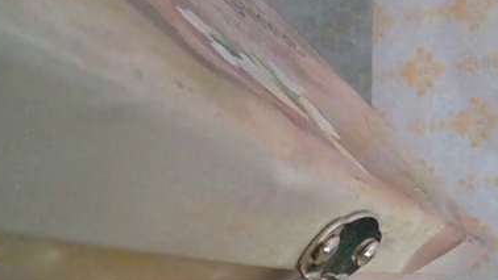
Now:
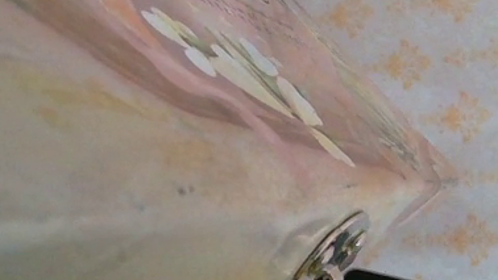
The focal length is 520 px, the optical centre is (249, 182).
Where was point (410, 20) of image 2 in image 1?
out of view
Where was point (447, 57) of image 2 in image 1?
out of view
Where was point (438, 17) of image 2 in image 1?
out of view
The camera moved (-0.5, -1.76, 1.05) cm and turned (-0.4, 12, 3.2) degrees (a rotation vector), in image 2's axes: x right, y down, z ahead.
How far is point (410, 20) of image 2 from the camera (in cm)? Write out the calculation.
Match in image 1: out of view, so can't triangulate
Estimated depth: about 62.3 cm
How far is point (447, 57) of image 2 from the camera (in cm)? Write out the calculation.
Match in image 1: out of view, so can't triangulate
Estimated depth: about 60.8 cm
